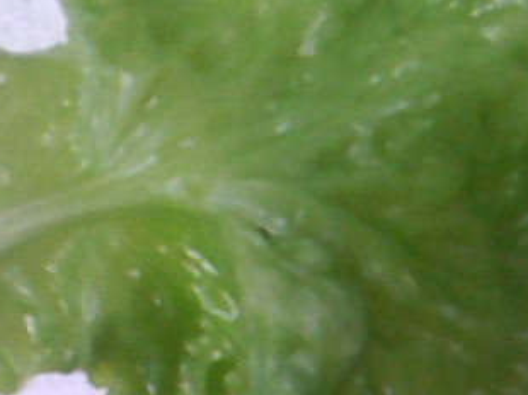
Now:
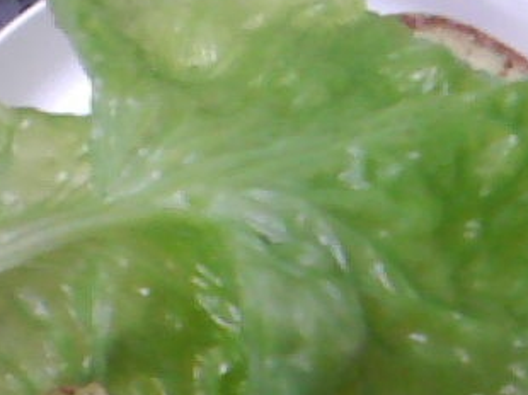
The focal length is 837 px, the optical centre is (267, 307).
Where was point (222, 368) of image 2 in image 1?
moved
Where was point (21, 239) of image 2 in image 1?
moved
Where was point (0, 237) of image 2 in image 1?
moved
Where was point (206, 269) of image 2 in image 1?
moved
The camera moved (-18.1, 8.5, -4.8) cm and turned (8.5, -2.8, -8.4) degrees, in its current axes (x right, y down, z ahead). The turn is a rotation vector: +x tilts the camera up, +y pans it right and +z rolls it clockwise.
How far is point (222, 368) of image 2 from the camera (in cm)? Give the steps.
Match in image 1: it moved, so can't triangulate
Estimated depth ≈ 12.8 cm
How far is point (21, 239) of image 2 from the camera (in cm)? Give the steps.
Match in image 1: it moved, so can't triangulate
Estimated depth ≈ 12.8 cm
